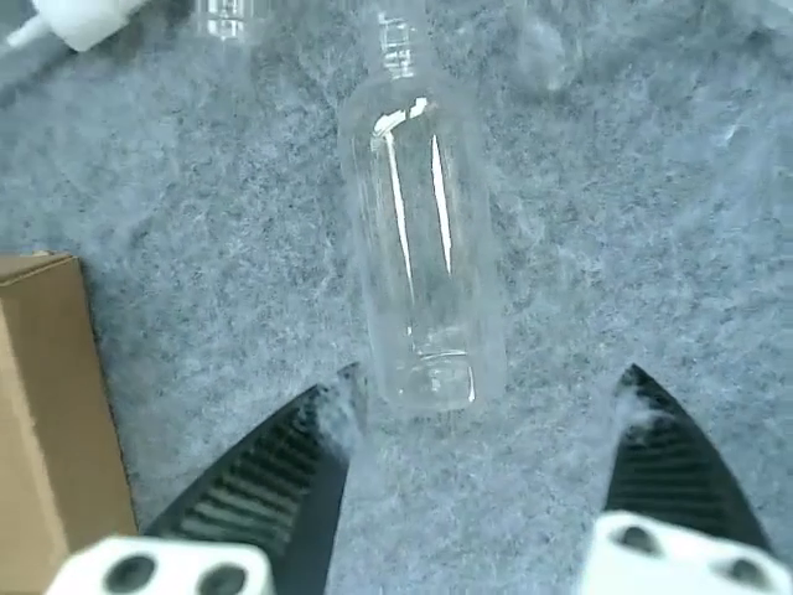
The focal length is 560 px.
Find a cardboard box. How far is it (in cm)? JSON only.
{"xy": [65, 492], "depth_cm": 18.1}
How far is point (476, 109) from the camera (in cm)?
17.4
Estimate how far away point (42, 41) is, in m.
0.180
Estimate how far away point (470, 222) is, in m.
0.183
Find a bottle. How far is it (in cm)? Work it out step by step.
Position in the image: (409, 149)
Opposite edges: (350, 215), (487, 193)
Span in the image = sqrt((487 - 350)^2 + (215 - 193)^2) = 139 px
True span ≈ 4.6 cm
Depth = focal length * true span / span in the image = 560 * 4.6 / 139 = 18.5 cm
